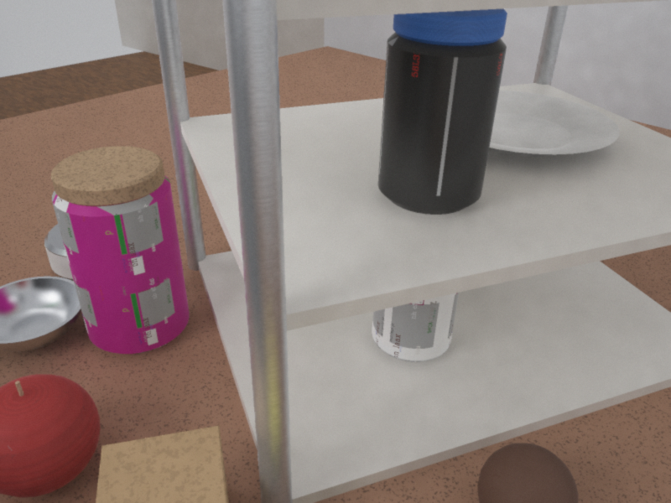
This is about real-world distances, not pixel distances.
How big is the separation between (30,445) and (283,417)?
0.152 metres

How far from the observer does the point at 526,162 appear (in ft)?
1.458

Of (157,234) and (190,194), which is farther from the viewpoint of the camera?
(190,194)

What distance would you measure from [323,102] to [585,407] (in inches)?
29.67

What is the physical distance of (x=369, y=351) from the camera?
0.473m

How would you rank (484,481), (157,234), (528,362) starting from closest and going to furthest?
(484,481), (157,234), (528,362)

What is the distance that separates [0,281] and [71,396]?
267 millimetres

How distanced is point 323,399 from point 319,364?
1.47 inches

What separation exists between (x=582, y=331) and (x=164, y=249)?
0.356 m

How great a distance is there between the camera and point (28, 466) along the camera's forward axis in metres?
0.333

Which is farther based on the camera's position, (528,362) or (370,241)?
(528,362)

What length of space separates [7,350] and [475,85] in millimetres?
399

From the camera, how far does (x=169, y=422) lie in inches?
16.55

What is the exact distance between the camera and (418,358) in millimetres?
457

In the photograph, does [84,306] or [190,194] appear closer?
[84,306]

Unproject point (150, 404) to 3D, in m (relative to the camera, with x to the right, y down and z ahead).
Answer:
(-0.138, 0.114, 0.434)

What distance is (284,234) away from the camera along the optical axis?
1.133ft

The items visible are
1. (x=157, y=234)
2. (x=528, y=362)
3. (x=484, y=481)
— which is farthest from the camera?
(x=528, y=362)

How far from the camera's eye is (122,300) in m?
0.443

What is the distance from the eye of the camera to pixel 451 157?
34.3cm

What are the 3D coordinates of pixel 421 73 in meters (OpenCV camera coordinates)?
(0.048, -0.099, 0.321)

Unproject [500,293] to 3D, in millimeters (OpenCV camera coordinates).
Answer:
(155, 40, 545)

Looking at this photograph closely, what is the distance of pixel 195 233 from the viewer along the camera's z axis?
0.563 m
